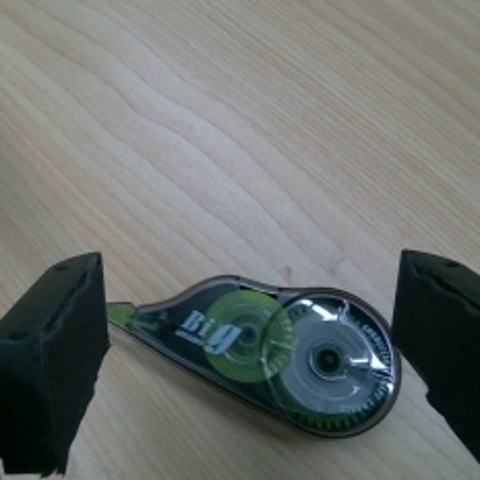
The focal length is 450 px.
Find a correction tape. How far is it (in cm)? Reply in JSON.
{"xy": [272, 358], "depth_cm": 14.4}
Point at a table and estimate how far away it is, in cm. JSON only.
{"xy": [292, 125], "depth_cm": 19.8}
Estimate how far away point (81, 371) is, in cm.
8.1
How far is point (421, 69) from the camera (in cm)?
21.5
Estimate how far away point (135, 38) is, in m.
0.21
